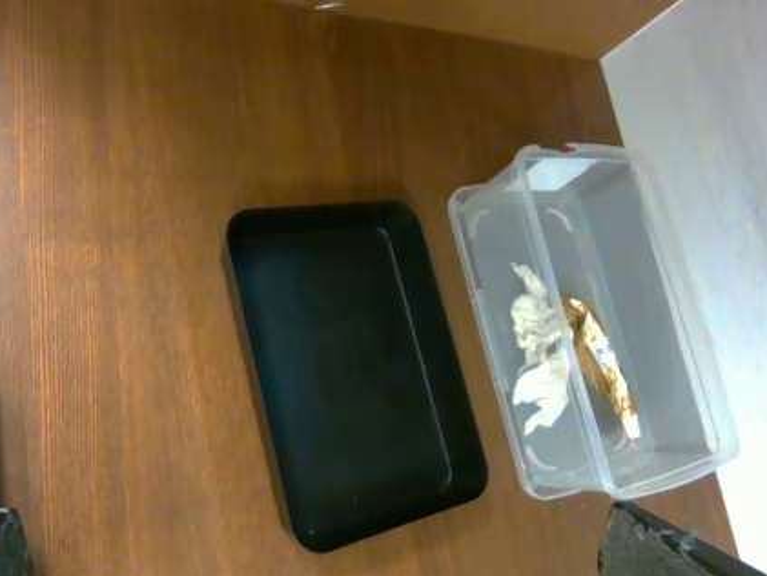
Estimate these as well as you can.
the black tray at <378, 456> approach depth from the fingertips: 0.336 meters
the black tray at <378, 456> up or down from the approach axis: down
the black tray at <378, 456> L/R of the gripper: right
